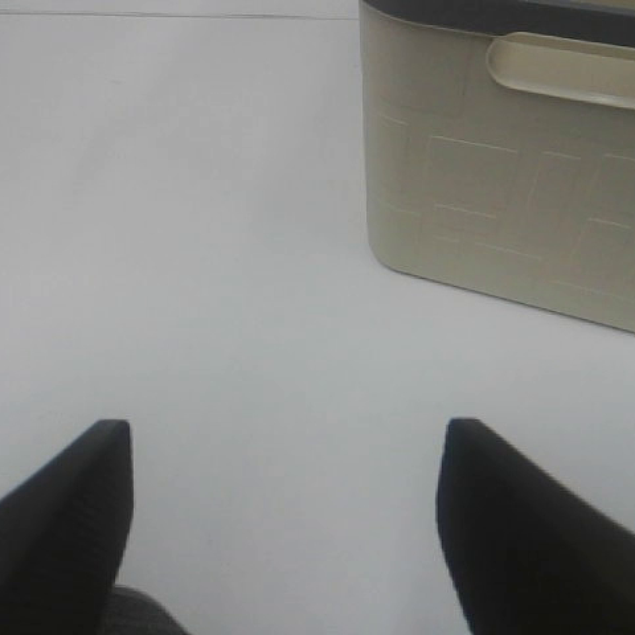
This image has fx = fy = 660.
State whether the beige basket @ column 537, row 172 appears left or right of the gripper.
Right

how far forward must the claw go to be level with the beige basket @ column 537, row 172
23.6 cm

